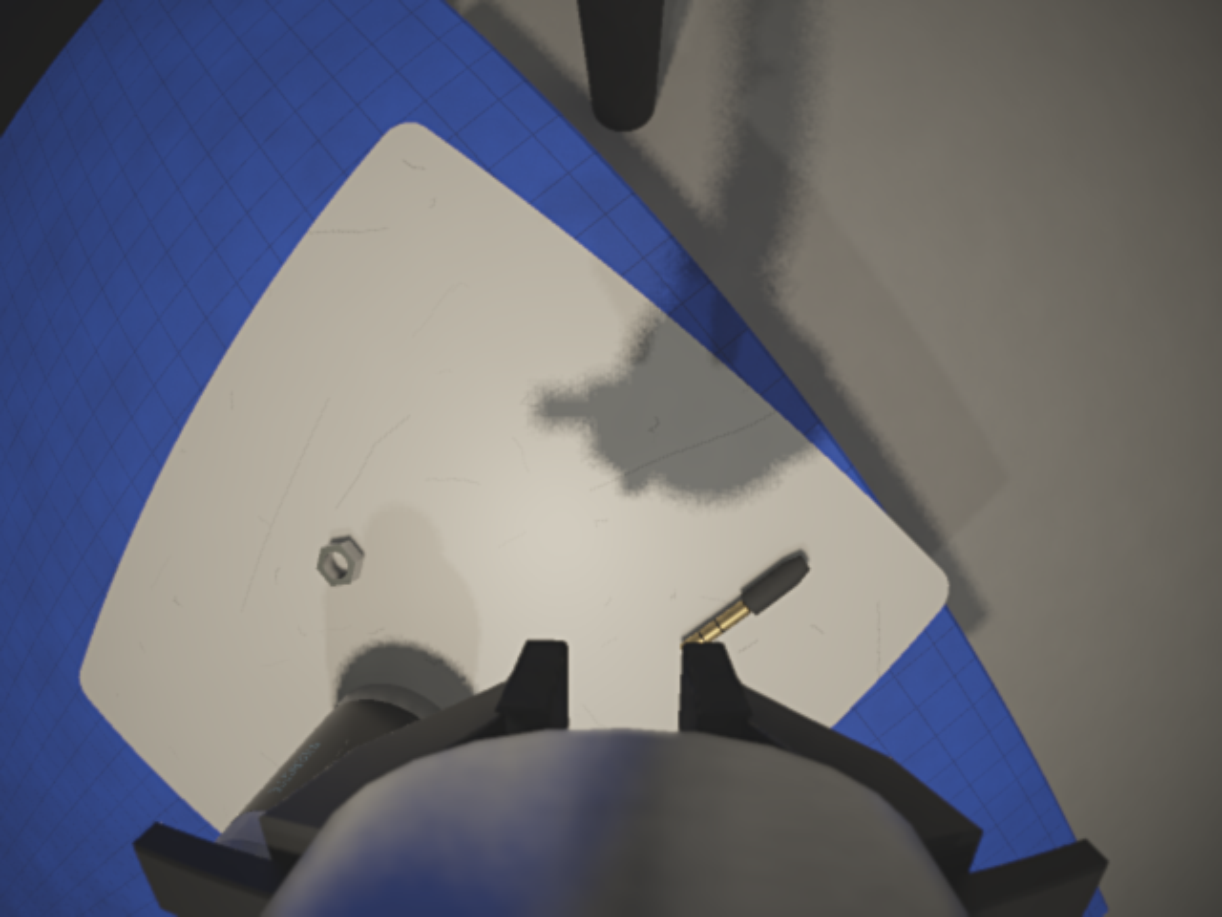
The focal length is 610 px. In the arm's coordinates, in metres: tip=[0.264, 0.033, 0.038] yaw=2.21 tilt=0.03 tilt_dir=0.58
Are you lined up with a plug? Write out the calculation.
Plug: at (757, 598)
Where the gripper would land: (627, 541)
Offset right in the image ≈ 0.048 m
Offset up in the image ≈ -0.019 m
Image right, in the arm's axes = (cos(yaw), sin(yaw)) = (cos(2.21), sin(2.21)) = (-0.597, 0.803)
Image up, in the arm's axes = (-sin(yaw), cos(yaw)) = (-0.803, -0.597)
Move = offset right × image right + offset up × image up = 0.048 × (-0.597, 0.803) + (-0.019) × (-0.803, -0.597) = (-0.013, 0.050) m
Goal = tip + move = (0.264, 0.033) + (-0.013, 0.050) = (0.251, 0.083) m
Length of the move = √((-0.013)² + 0.050²) = 0.052 m
Lined up (within 0.02 m)? 0.052 ≥ 0.02, so no
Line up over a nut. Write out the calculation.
Nut: at (329, 566)
Where the gripper would land: (627, 541)
Offset right in the image ≈ -0.117 m
Offset up in the image ≈ -0.014 m
Image right, in the arm's axes = (cos(yaw), sin(yaw)) = (cos(2.21), sin(2.21)) = (-0.597, 0.803)
Image up, in the arm's axes = (-sin(yaw), cos(yaw)) = (-0.803, -0.597)
Move = offset right × image right + offset up × image up = -0.117 × (-0.597, 0.803) + (-0.014) × (-0.803, -0.597) = (0.081, -0.086) m
Goal = tip + move = (0.264, 0.033) + (0.081, -0.086) = (0.345, -0.053) m
Length of the move = √(0.081² + (-0.086)²) = 0.118 m
Lined up already (within 0.02 m)? 0.118 ≥ 0.02, so no
